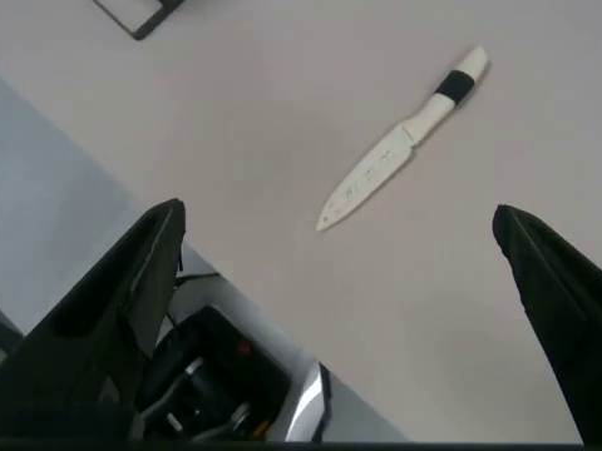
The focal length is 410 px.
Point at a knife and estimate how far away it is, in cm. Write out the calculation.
Location: (390, 154)
Edges: (316, 228), (487, 57)
Span in pixels = √((487 - 316)² + (228 - 57)²) = 242 px
Actual span ≈ 21.2 cm
Depth = focal length · actual span / span in pixels = 410 · 21.2 / 242 = 35.9 cm
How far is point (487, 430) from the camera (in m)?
0.289
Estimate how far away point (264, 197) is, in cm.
35.5
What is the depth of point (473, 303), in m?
0.310
